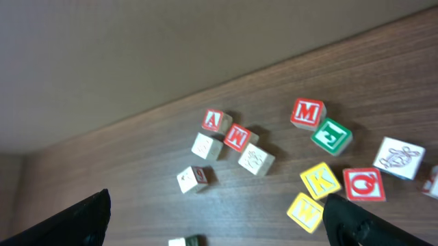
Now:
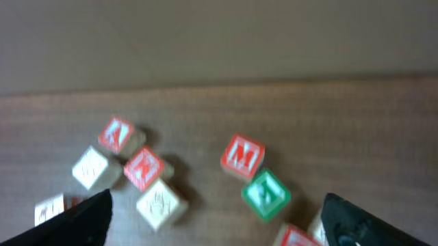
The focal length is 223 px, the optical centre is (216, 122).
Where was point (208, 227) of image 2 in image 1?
[293, 170]
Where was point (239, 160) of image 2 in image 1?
[304, 116]
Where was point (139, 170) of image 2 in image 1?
[234, 140]
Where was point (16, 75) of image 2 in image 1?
[140, 99]
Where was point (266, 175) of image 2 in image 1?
[327, 121]
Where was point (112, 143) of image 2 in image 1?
[212, 126]
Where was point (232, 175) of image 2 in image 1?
[302, 129]
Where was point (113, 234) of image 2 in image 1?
[226, 186]
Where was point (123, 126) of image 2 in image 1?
[215, 113]
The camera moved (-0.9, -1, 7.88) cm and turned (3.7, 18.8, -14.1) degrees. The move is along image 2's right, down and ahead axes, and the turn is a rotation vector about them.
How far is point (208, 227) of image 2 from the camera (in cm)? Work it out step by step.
In image 1: (293, 170)
Lens distortion: small
Without the rotation = (293, 170) rotated by (-3.7, -18.8, 14.1) degrees = (203, 191)
Parallax in y = 191 - 227 = -36 px
Pixels from centre = 191 - 122 = 69 px
Depth = (focal length · move down - pixels from centre · move ahead) / parallax = (223 · (-1) - 69 · 7.88) / (-36) = (-223 - 543.72) / (-36) = -766.72 / (-36) = 21.3 cm
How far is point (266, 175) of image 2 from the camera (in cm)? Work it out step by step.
In image 1: (327, 121)
Lens distortion: small
Without the rotation = (327, 121) rotated by (-3.7, -18.8, 14.1) degrees = (243, 151)
Parallax in y = 151 - 175 = -24 px
Pixels from centre = 151 - 122 = 29 px
Depth = (focal length · move down - pixels from centre · move ahead) / parallax = (223 · (-1) - 29 · 7.88) / (-24) = (-223 - 228.52) / (-24) = -451.52 / (-24) = 18.8 cm
